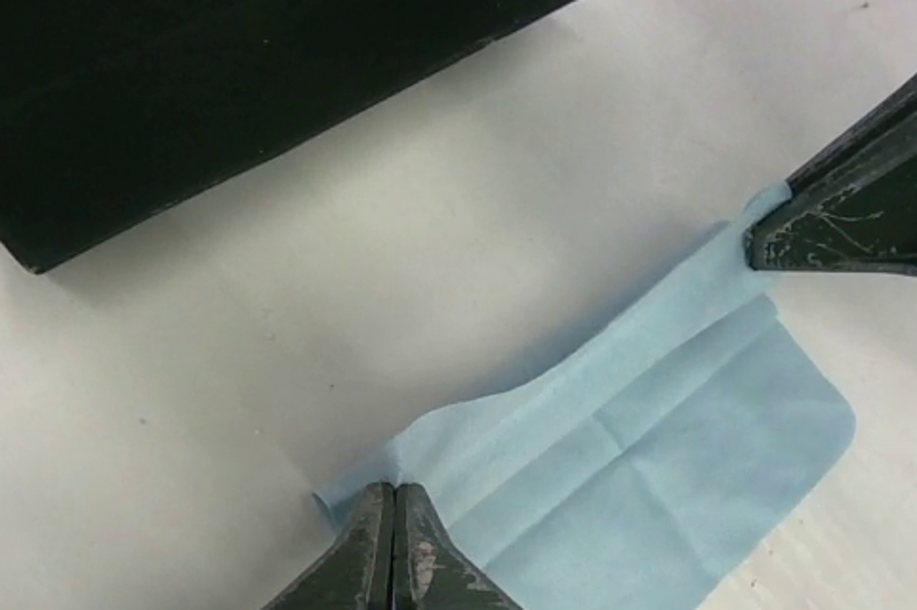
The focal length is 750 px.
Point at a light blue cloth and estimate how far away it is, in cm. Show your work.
Location: (609, 487)
Edges: (564, 360), (713, 586)
Size in pixels = √((713 - 564)² + (586 - 360)²) = 271 px
True size ≈ 6.7 cm
Depth = focal length × true size / size in pixels = 750 × 6.7 / 271 = 18.5 cm
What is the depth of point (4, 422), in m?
0.154
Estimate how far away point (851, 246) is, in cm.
16.3
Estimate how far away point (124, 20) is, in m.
0.174
